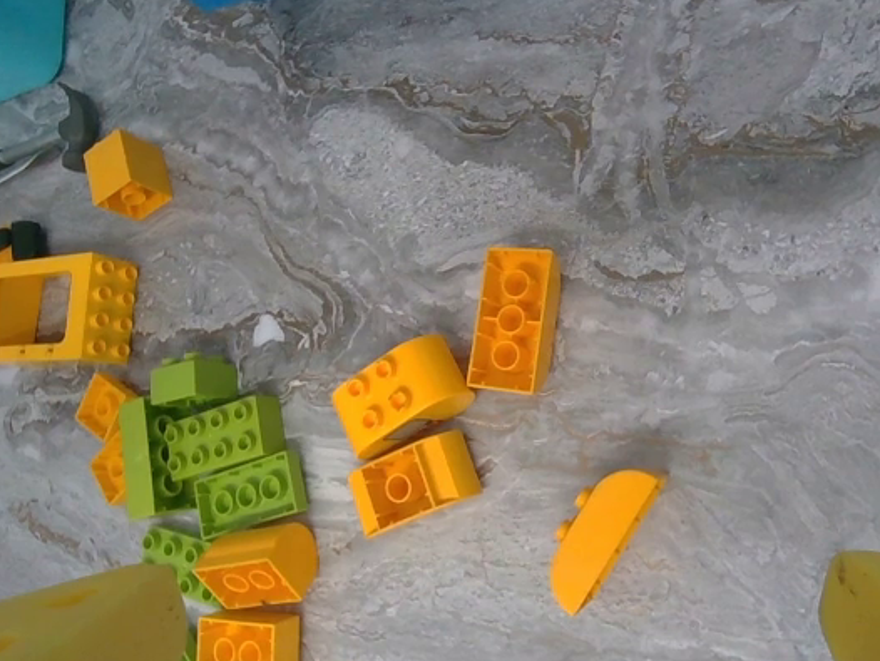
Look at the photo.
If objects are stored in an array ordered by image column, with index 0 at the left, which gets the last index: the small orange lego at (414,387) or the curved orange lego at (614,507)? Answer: the curved orange lego
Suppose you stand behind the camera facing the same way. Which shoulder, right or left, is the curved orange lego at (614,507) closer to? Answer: right
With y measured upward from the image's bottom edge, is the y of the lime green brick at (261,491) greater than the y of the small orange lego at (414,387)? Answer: no
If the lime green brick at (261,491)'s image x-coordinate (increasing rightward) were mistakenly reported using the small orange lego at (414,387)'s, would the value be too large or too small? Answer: too large
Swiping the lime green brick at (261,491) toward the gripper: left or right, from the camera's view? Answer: right
